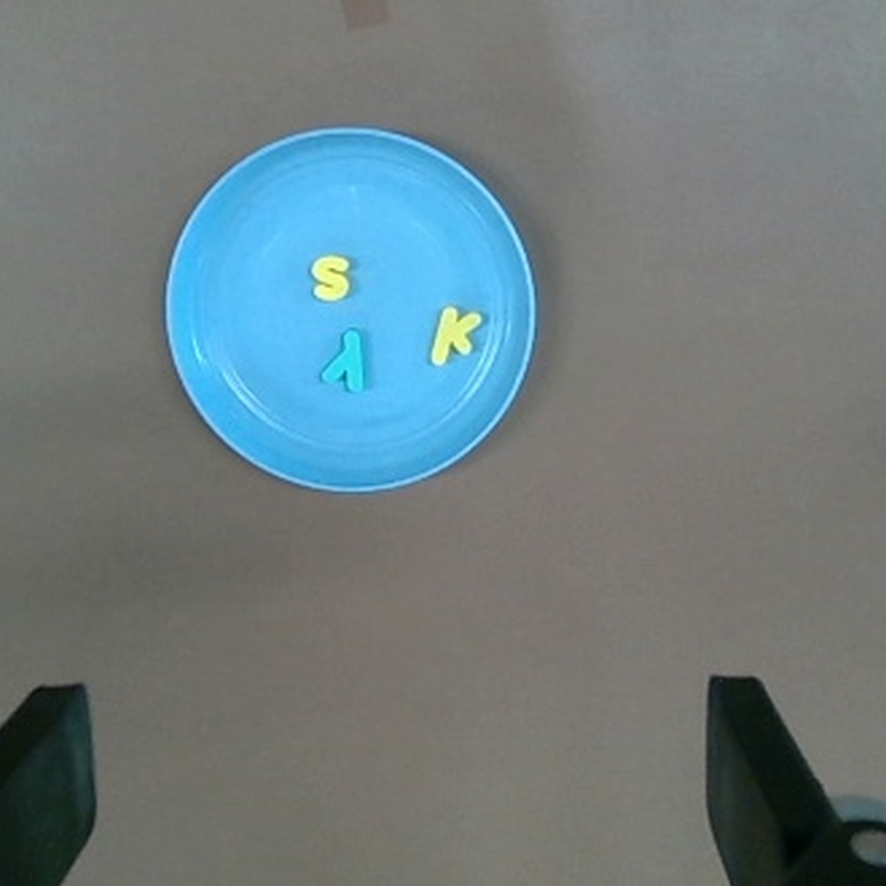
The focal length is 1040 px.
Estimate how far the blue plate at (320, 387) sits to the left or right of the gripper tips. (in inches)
left by 2.9 in

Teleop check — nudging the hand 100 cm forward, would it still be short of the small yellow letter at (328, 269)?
no

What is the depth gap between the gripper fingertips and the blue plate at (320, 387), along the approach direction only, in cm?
41.9 cm

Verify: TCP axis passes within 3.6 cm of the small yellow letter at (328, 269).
no

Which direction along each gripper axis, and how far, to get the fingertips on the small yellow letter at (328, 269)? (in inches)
left by 2.7 in, up by 1.8 in, forward by 16.3 in

